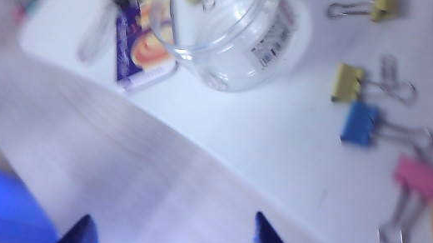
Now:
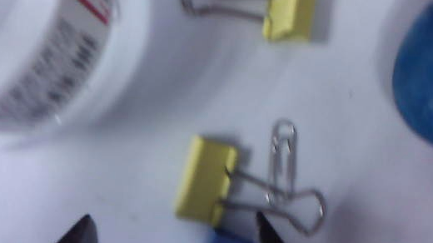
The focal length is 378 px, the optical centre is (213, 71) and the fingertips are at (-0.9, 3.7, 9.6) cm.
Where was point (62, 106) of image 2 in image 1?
[275, 58]
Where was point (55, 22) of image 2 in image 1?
[276, 15]
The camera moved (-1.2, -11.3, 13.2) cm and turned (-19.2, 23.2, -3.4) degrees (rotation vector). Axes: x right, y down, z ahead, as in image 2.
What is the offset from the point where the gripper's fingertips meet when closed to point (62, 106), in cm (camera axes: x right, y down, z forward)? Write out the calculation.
In image 1: (275, 58)
Lens distortion: small
Corrected for the turn = (275, 58) rotated by (19.2, -23.2, 3.4) degrees = (122, -79)
Disparity in y = -79 - 106 = -185 px
Pixels from centre = -79 - 71 = -150 px
Depth = (focal length * move down - pixels from centre * move ahead) / disparity = (378 * (-11.3) - (-150) * 13.2) / (-185) = (-4271.4 - (-1980)) / (-185) = -2291.4 / (-185) = 12.4 cm
Right of the camera = (x - centre x) * depth / focal length = (62 - 213) * 12.4 / 378 = -5.0 cm
Down from the camera = (y - centre y) * depth / focal length = (106 - 71) * 12.4 / 378 = 1.1 cm
Offset = (right, down, depth) - fingertips = (-5.0, 1.1, 12.4) - (-0.9, 3.7, 9.6) = (-4.1, -2.6, 2.8) cm
Is that point where the fingertips would close? no
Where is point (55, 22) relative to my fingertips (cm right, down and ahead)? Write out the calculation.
In image 1: (276, 15)
Lens distortion: small
Corrected for the turn = (276, 15) rotated by (19.2, -23.2, 3.4) degrees = (125, -131)
Disparity in y = -131 - 22 = -153 px
Pixels from centre = -131 - 71 = -202 px
Depth = (focal length * move down - pixels from centre * move ahead) / disparity = (378 * (-11.3) - (-202) * 13.2) / (-153) = (-4271.4 - (-2666.4)) / (-153) = -1605 / (-153) = 10.5 cm
Right of the camera = (x - centre x) * depth / focal length = (55 - 213) * 10.5 / 378 = -4.4 cm
Down from the camera = (y - centre y) * depth / focal length = (22 - 71) * 10.5 / 378 = -1.4 cm
Offset = (right, down, depth) - fingertips = (-4.4, -1.4, 10.5) - (-0.9, 3.7, 9.6) = (-3.5, -5.1, 0.9) cm
Is that point where the fingertips would close? no
